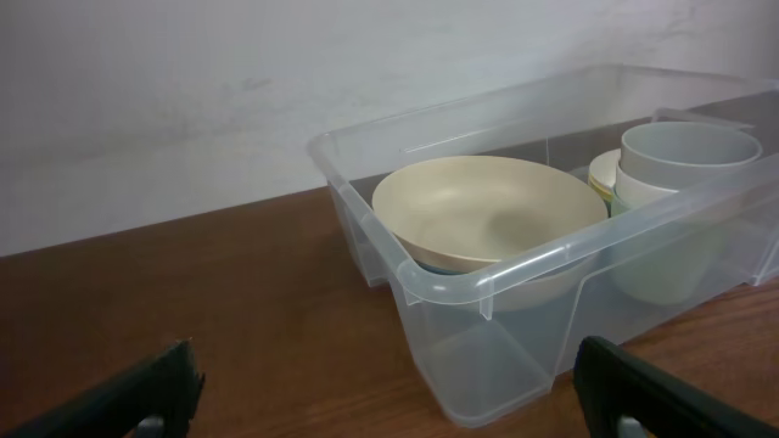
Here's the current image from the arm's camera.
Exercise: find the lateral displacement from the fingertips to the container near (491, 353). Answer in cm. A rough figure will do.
Right: 5 cm.
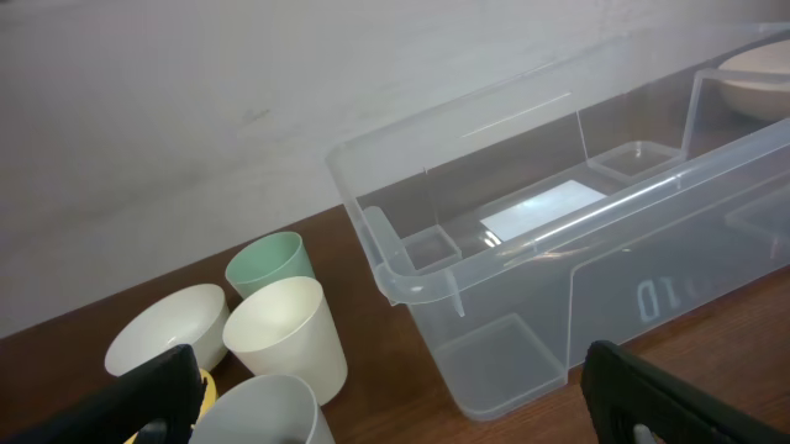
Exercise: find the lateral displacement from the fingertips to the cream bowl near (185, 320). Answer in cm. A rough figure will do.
Left: 23 cm.
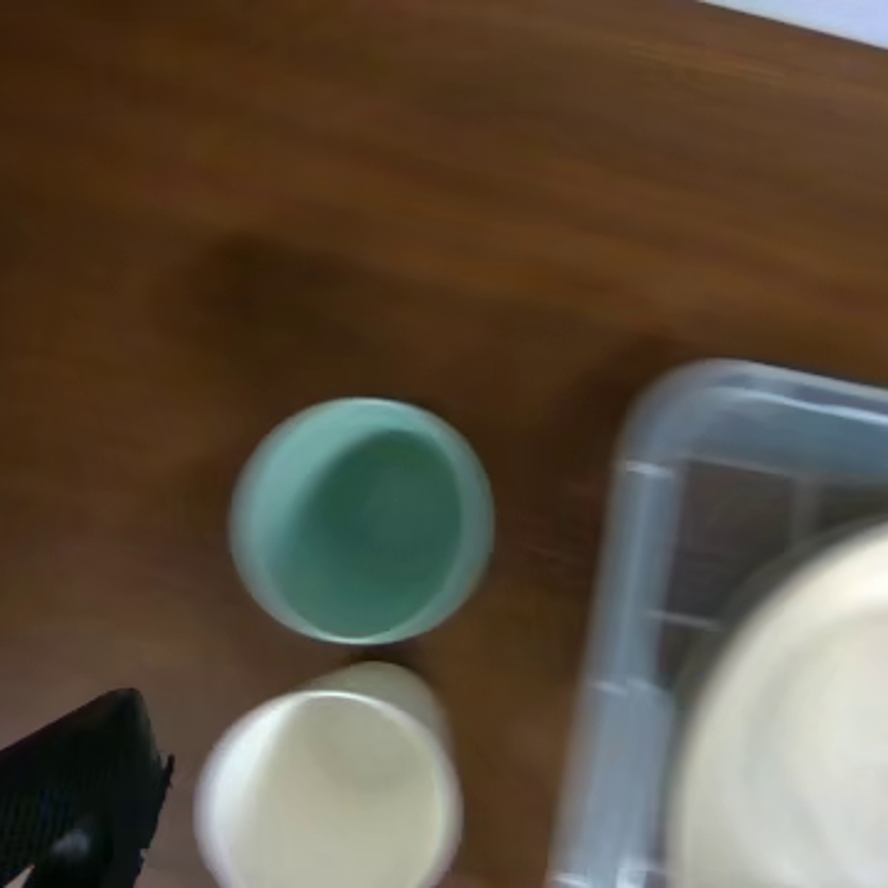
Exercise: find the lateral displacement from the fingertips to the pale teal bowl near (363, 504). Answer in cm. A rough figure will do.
Left: 8 cm.
